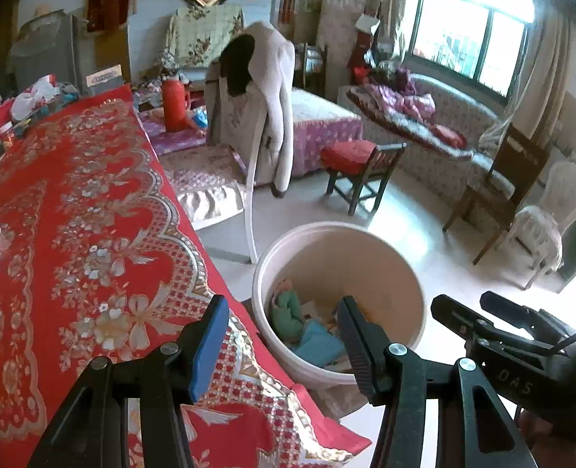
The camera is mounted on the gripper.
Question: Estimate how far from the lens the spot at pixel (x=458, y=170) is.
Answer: Roughly 1.61 metres

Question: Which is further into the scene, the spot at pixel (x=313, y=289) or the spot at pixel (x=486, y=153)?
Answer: The spot at pixel (x=486, y=153)

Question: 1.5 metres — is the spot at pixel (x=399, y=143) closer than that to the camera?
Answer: No

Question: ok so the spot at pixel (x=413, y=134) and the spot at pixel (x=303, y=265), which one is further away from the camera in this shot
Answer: The spot at pixel (x=413, y=134)

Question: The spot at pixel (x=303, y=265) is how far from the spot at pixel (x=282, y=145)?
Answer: Roughly 0.47 metres

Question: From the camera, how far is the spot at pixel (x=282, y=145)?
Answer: Roughly 0.77 metres

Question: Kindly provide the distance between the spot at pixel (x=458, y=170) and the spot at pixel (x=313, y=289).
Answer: Roughly 1.82 metres

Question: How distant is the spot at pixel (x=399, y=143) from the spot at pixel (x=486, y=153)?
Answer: Roughly 0.87 metres

